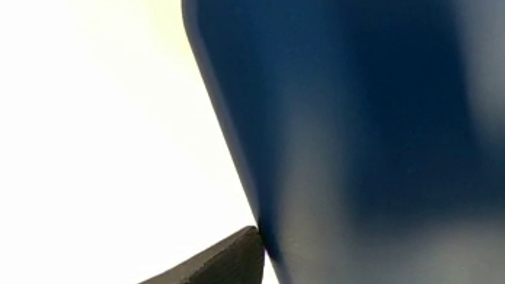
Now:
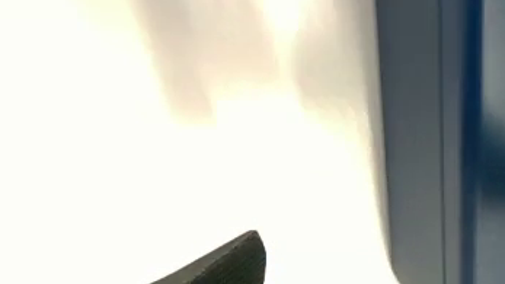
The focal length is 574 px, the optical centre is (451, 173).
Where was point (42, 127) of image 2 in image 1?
[65, 236]
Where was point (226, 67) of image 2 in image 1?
[201, 184]
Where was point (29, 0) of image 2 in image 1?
[45, 146]
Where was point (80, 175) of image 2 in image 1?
[97, 271]
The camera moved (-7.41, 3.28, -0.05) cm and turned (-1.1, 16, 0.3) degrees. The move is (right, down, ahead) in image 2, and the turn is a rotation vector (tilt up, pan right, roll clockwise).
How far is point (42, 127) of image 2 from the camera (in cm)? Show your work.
Same point in image 1: (65, 236)
Lens distortion: too large to triangulate
Depth ≈ 15.6 cm
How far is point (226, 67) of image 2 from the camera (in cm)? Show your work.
Same point in image 1: (201, 184)
Lens distortion: small
Without the rotation = (201, 184) rotated by (1.1, -16, -0.3) degrees = (-23, 176)
Parallax in x = -23 - 226 = -249 px
Pixels from centre = -23 - 451 = -474 px
Depth = (focal length × move right - pixels from centre × move ahead) / parallax = (574 × (-7.41) - (-474) × (-0.05)) / (-249) = (-4253.34 - 23.7) / (-249) = -4277.04 / (-249) = 17.2 cm
